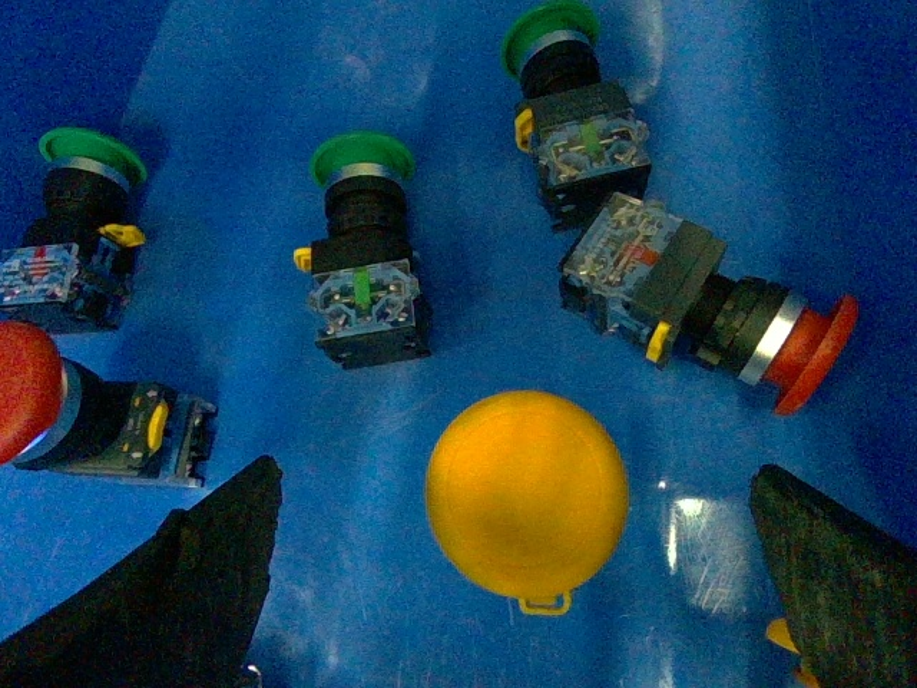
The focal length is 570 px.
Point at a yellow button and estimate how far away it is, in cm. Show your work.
Pixel: (526, 492)
Edges: (444, 433), (609, 557)
Apparent size = √((609 − 444)² + (557 − 433)²) = 206 px
Physical size ≈ 3.7 cm
Depth = focal length × physical size / apparent size = 570 × 3.7 / 206 = 10.2 cm
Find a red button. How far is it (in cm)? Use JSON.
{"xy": [744, 323], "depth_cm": 15.3}
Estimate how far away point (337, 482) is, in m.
0.19
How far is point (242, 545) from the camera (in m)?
0.09
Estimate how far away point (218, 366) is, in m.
0.21
